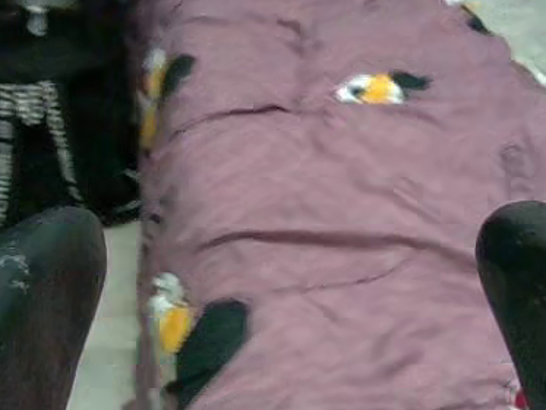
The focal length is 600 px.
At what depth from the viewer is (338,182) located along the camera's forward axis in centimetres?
59.2

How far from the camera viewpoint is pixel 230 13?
0.901 meters

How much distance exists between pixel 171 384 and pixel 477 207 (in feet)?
1.048

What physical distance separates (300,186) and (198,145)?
0.467ft

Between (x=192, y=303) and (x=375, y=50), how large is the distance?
0.475 m

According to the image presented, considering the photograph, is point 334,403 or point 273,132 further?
point 273,132

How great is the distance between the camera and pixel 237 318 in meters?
0.468

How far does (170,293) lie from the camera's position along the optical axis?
56.2 centimetres

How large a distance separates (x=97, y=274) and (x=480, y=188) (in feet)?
1.787

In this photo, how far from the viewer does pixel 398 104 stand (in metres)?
0.710

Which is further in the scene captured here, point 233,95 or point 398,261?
point 233,95

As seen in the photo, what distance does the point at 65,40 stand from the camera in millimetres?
1022

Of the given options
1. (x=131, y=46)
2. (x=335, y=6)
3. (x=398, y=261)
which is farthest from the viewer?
(x=131, y=46)

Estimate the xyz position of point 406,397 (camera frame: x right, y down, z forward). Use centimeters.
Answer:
(8.8, 12.8, 39.9)

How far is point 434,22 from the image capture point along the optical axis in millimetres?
881

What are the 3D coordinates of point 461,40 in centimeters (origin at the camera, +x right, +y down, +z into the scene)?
(26.5, -23.2, 84.3)

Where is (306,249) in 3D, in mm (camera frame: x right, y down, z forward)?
(28, 38, 513)

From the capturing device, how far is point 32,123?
3.314 ft

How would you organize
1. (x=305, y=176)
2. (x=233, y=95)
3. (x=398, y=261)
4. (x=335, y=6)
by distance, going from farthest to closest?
(x=335, y=6), (x=233, y=95), (x=305, y=176), (x=398, y=261)

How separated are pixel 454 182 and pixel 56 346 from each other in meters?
0.559

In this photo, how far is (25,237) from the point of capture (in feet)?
0.257

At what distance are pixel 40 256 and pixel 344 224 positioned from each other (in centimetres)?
46.4

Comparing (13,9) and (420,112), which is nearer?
(420,112)
